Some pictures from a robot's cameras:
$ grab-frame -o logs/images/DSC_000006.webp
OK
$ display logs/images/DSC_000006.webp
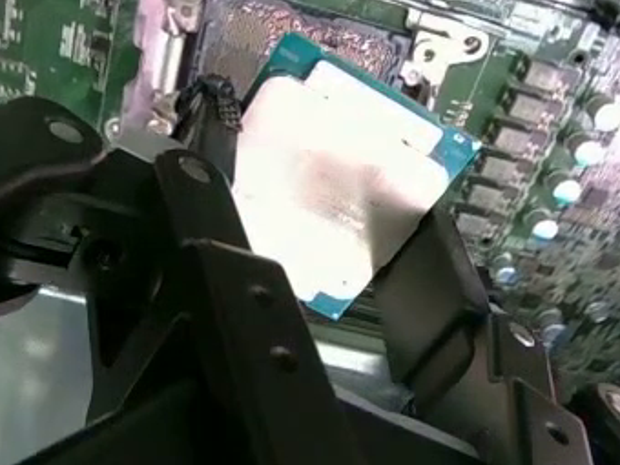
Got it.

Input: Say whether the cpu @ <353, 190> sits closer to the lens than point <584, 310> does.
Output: Yes.
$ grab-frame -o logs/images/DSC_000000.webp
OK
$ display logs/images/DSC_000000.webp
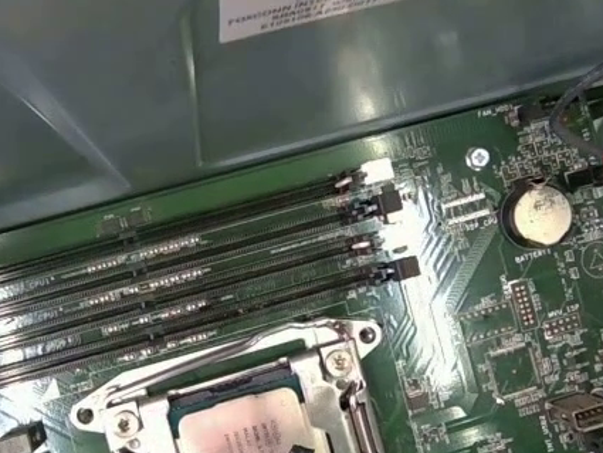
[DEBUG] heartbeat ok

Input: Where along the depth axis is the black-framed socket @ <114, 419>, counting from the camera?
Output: Roughly 0.167 m.
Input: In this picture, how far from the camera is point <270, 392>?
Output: I'd say 0.173 m.
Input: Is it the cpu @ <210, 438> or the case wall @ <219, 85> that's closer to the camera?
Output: The case wall, I think.
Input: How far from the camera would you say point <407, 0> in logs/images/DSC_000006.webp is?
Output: I'd say 0.204 m.
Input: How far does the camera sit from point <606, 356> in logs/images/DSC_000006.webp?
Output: Estimated at 0.277 m.
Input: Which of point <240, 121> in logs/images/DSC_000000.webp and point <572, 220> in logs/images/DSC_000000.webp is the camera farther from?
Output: The farther one is point <572, 220> in logs/images/DSC_000000.webp.
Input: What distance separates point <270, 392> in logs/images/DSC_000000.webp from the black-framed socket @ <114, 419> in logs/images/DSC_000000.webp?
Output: Around 0.050 m, point to point.
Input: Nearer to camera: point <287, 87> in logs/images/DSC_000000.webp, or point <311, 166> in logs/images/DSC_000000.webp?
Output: Point <287, 87> in logs/images/DSC_000000.webp is closer to the camera.
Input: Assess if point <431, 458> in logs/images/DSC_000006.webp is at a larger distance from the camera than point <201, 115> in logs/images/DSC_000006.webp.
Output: No.
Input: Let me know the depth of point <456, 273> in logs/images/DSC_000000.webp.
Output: The camera is 0.195 m from point <456, 273> in logs/images/DSC_000000.webp.
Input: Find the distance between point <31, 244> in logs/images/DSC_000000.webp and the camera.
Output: Looks like 0.172 m.
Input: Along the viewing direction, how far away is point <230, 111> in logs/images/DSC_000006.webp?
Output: It's about 0.139 m away.
